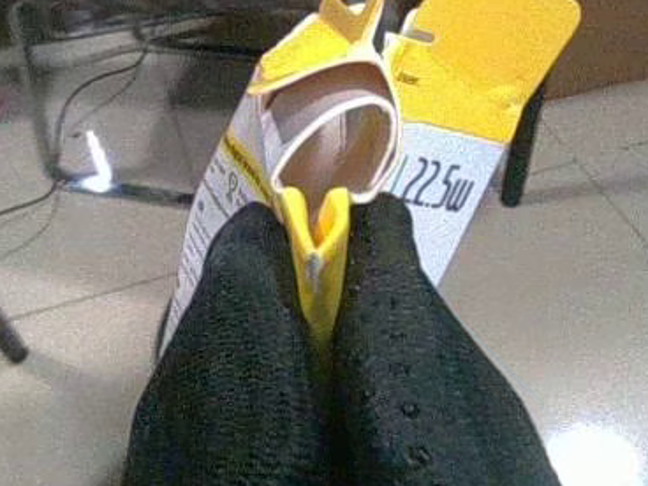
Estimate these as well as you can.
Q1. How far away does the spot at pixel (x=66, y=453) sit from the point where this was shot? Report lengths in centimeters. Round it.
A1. 87 centimetres

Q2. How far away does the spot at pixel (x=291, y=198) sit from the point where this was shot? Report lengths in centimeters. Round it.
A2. 9 centimetres

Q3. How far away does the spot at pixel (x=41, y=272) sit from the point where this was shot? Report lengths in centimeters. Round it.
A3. 103 centimetres

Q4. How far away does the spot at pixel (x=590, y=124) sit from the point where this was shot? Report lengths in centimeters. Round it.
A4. 116 centimetres

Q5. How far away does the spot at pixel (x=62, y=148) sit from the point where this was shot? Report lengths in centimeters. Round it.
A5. 118 centimetres

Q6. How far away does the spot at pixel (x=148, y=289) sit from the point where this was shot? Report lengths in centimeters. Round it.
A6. 100 centimetres

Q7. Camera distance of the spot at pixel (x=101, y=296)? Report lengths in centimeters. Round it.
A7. 100 centimetres

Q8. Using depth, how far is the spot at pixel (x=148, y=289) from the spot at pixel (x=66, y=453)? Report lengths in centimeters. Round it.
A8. 24 centimetres

